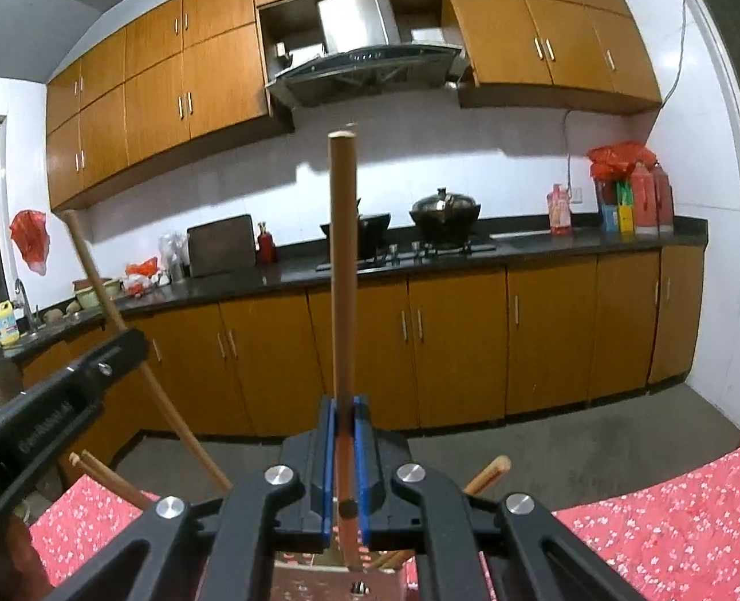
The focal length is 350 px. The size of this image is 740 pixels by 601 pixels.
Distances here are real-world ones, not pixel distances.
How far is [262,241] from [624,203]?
78.40 inches

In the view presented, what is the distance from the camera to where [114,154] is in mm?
1420

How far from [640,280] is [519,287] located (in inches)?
24.51

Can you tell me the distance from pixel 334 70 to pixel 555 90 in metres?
1.042

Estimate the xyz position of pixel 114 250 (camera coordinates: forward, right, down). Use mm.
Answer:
(1945, -1742, -375)

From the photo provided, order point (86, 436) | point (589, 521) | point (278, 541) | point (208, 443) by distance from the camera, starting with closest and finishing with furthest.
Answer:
point (278, 541), point (589, 521), point (86, 436), point (208, 443)

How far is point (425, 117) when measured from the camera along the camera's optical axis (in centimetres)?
165.9

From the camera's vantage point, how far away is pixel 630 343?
4.206ft

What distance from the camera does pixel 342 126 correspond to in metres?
1.701

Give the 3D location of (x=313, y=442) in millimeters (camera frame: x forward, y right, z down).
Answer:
(88, -15, 38)

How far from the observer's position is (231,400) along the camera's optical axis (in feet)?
4.837

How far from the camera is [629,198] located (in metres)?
1.441

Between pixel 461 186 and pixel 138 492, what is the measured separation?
1834 mm

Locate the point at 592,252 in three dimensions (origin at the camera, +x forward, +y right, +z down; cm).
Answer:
(121.3, 90.4, -20.6)

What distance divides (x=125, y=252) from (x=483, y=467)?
95.19 inches

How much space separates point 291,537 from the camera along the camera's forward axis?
5.9 centimetres

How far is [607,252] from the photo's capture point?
1.204m

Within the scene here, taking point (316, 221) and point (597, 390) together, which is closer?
point (597, 390)

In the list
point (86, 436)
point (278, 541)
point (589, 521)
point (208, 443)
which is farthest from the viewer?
point (208, 443)

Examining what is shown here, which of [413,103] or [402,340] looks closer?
[402,340]

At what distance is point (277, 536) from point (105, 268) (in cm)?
267.5

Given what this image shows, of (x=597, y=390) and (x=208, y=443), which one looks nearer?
(x=597, y=390)

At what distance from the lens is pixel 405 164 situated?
1726 millimetres
